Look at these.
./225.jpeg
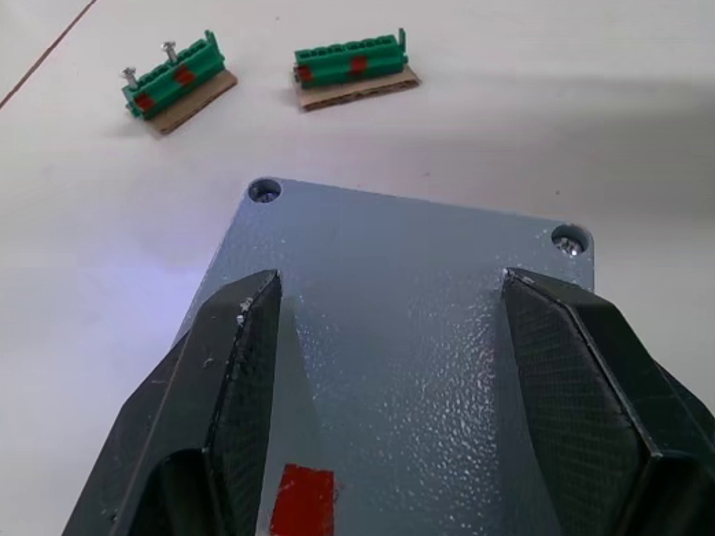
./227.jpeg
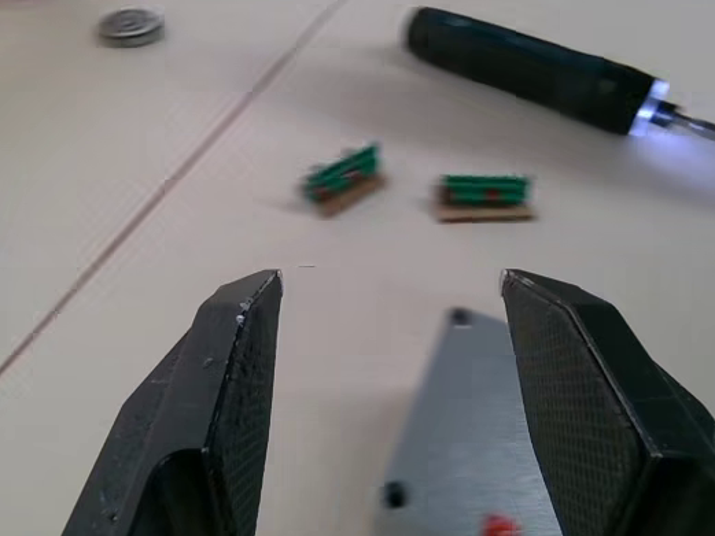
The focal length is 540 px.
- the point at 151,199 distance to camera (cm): 29.0
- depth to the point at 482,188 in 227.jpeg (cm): 28.2
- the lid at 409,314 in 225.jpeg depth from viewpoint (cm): 10.5
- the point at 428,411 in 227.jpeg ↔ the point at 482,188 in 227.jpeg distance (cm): 16.1
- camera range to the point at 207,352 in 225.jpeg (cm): 6.9
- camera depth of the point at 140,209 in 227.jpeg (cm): 28.5
